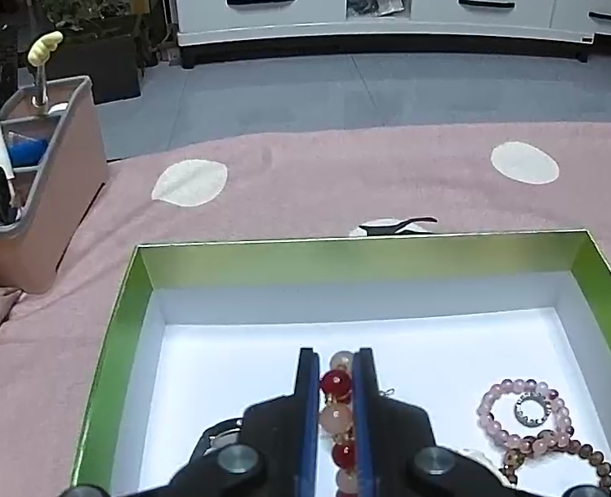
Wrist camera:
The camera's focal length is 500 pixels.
Which is at a greater distance from the camera, the spot at (369, 167) or the spot at (287, 431)? The spot at (369, 167).
Which is at a greater distance from the camera, the spot at (559, 449) or the spot at (300, 217)? The spot at (300, 217).
Which is at a greater distance from the camera, the spot at (552, 116) or the spot at (583, 456)? The spot at (552, 116).
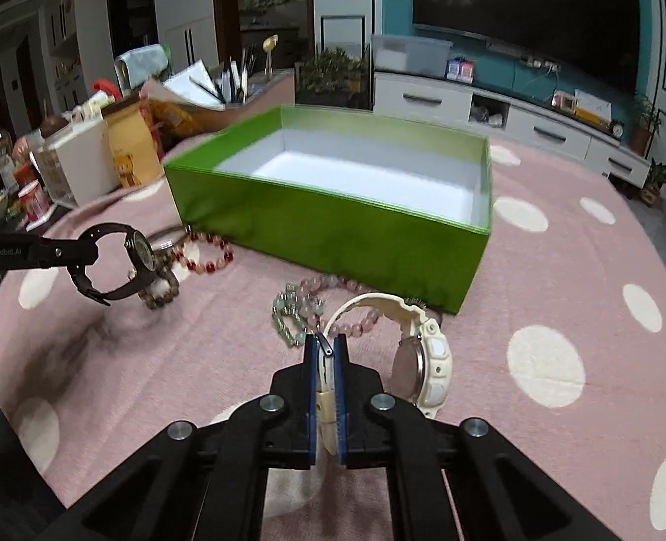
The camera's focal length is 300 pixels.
Which is at a greater distance from the camera, the spot at (547, 245) or the spot at (417, 267)? The spot at (547, 245).
Which is at a greater distance from the camera, the spot at (391, 417) or the spot at (359, 283)? The spot at (359, 283).
Which is at a greater distance from the camera, the spot at (420, 107) or the spot at (542, 250)? The spot at (420, 107).
